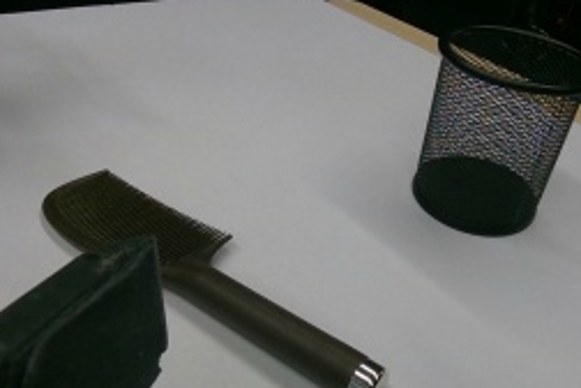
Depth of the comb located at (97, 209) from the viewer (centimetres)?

The comb located at (97, 209) appears at a camera distance of 27.5 cm.

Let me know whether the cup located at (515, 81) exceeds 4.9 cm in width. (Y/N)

Y

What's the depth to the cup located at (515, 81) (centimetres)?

The cup located at (515, 81) sits 24.2 cm from the camera.

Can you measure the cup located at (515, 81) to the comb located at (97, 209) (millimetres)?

Between the cup located at (515, 81) and the comb located at (97, 209), the distance is 230 mm.

